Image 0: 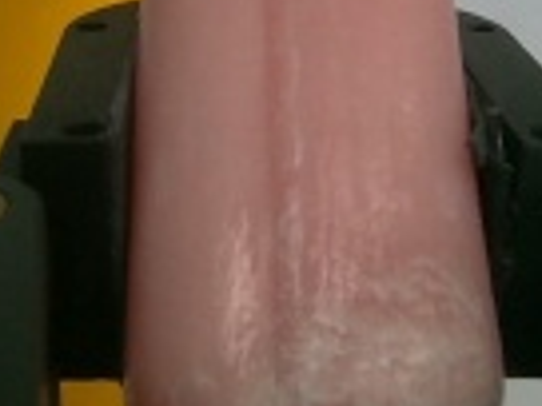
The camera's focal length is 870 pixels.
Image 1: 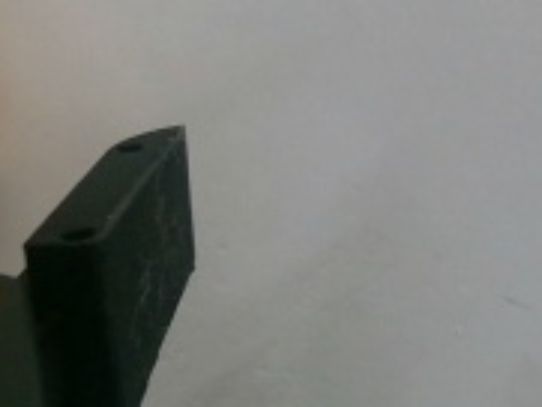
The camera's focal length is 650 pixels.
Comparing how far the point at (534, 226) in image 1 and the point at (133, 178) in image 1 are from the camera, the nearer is the point at (133, 178) in image 1.
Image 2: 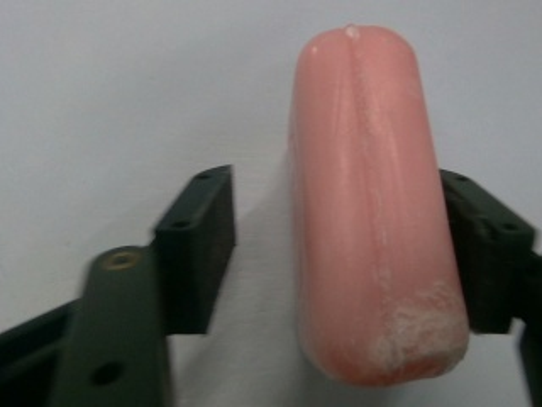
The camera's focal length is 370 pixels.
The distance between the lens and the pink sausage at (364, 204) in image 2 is 7.0 cm.
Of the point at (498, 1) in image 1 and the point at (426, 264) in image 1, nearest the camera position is the point at (426, 264) in image 1.
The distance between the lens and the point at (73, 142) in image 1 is 18.1 cm.
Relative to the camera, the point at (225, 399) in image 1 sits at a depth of 14.7 cm.
